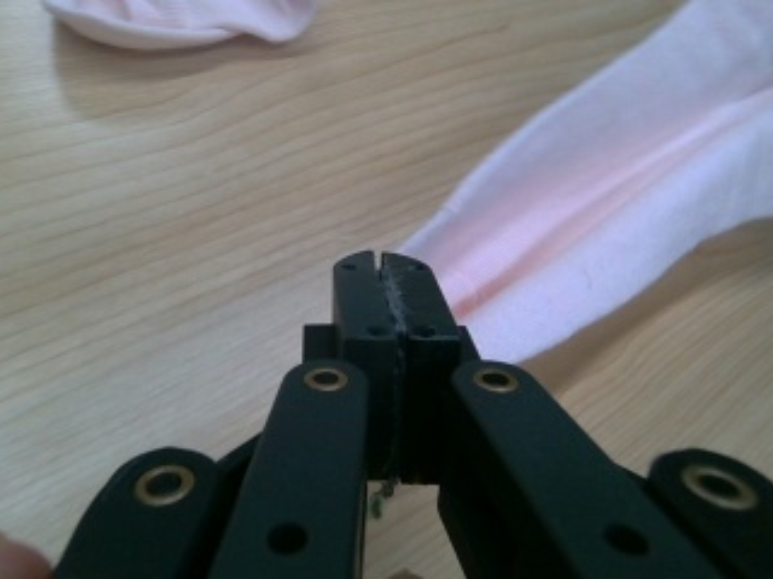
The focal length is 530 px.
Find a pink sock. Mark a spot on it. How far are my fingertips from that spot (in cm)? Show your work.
Where the fingertips would meet: at (371, 324), depth ≈ 11.4 cm
Pink sock: at (196, 27), depth ≈ 17.3 cm
Ahead = object depth - fingertip depth = 17.3 - 11.4 = 5.9 cm
Right of the fingertips ≈ -5.3 cm
Down from the fingertips ≈ -9.5 cm
Straight-line distance = √(ahead² + right² + down²) = √(5.9² + (-5.3)² + (-9.5)²) = 12.4 cm
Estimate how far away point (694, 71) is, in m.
0.160
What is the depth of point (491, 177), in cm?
14.4
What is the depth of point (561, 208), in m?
0.155
